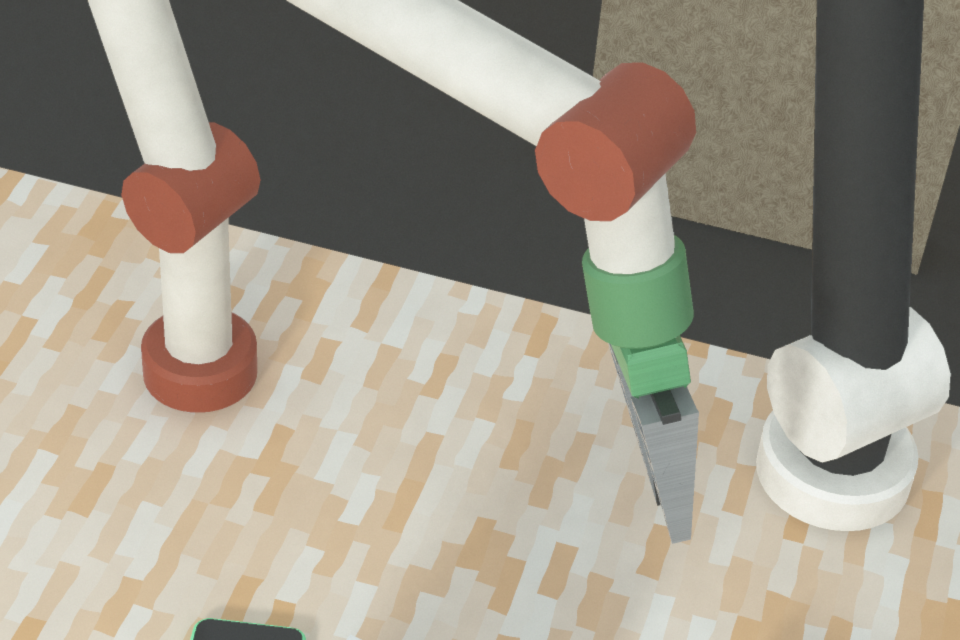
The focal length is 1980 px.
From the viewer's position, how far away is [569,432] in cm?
139.6

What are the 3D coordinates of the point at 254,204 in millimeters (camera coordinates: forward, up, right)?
(2974, 174, -339)

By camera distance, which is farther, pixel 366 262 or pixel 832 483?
pixel 366 262

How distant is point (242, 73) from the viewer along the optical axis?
321.4 cm

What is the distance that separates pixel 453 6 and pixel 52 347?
0.491 m

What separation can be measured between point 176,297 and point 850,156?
45.8 cm

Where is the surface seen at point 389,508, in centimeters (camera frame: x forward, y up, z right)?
(133.3, -12.7, -6.1)

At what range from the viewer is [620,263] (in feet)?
3.554

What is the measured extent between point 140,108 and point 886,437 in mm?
535

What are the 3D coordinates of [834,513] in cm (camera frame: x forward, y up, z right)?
(132.7, -13.0, 23.8)

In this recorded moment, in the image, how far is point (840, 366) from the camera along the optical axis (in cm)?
126.9

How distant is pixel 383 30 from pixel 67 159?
79.76 inches

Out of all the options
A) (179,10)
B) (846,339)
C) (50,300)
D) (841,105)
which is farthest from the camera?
(179,10)

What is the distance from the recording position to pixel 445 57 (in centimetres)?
107.2

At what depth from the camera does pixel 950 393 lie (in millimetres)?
2767

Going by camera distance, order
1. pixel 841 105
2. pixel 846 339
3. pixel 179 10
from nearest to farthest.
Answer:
pixel 841 105 → pixel 846 339 → pixel 179 10

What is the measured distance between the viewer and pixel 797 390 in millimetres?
1301

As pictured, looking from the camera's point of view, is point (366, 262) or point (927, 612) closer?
point (927, 612)

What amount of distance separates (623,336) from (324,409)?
1.160 ft

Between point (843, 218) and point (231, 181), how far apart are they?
391 millimetres

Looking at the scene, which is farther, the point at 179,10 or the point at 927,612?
the point at 179,10

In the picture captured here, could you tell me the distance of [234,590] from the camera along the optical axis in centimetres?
127.4

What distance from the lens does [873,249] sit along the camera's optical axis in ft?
4.035
